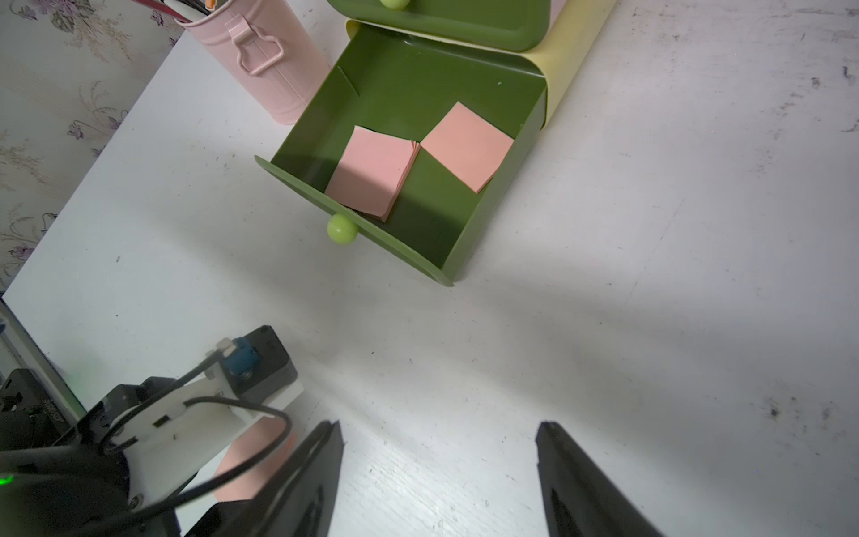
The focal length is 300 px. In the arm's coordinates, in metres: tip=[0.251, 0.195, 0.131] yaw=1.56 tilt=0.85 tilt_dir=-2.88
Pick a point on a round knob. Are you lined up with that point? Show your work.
Round knob: at (341, 226)
Where the gripper would land if lowered straight down: (486, 408)
Error right in the picture ≈ -0.099 m
Error up in the picture ≈ 0.120 m
Picture right, in the arm's axes = (cos(yaw), sin(yaw)) = (cos(1.56), sin(1.56)) = (0.011, 1.000)
Picture up, in the arm's axes = (-sin(yaw), cos(yaw)) = (-1.000, 0.011)
Move = error right * picture right + error up * picture up = -0.099 * (0.011, 1.000) + 0.120 * (-1.000, 0.011) = (-0.121, -0.098) m
Target = tip + move = (0.251, 0.195) + (-0.121, -0.098) = (0.130, 0.097) m
Length of the move = sqrt((-0.121)^2 + (-0.098)^2) = 0.156 m
Lined up (within 0.02 m)? 0.156 >= 0.02, so no
